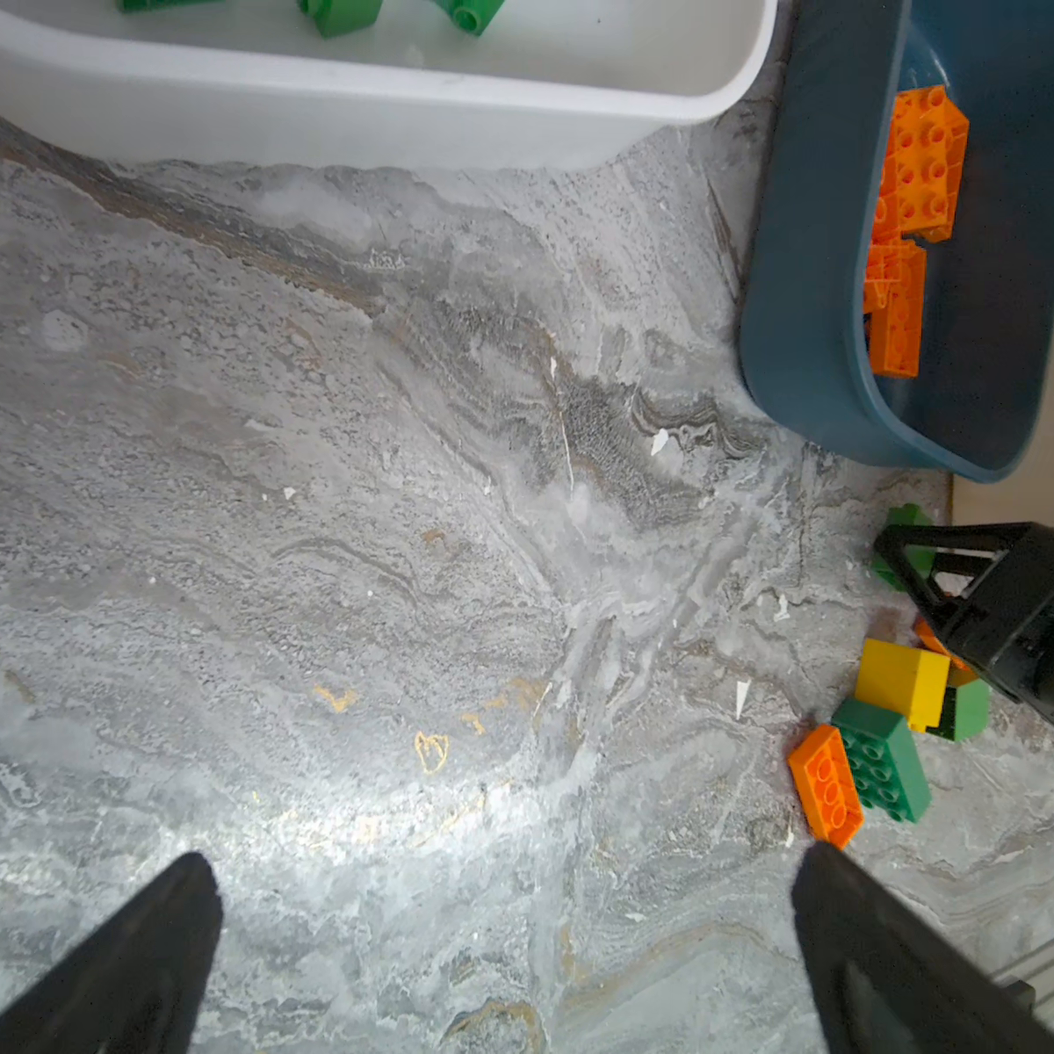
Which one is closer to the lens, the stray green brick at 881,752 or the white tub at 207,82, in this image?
the white tub

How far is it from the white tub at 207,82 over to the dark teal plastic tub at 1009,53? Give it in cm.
41.8 cm

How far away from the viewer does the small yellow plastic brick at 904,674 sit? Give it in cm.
32.9 cm

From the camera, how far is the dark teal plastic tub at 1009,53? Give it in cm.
31.7 cm

